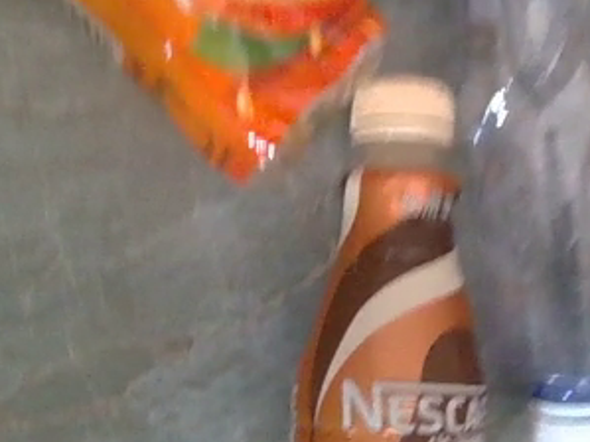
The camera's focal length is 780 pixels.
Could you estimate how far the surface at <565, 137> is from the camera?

21.1cm

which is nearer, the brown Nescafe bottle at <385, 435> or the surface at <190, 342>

The brown Nescafe bottle at <385, 435>

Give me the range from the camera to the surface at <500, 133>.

22.8cm

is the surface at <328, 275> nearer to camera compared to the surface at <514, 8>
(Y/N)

N

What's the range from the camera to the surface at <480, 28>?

23.3cm

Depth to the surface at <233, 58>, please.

19.7cm

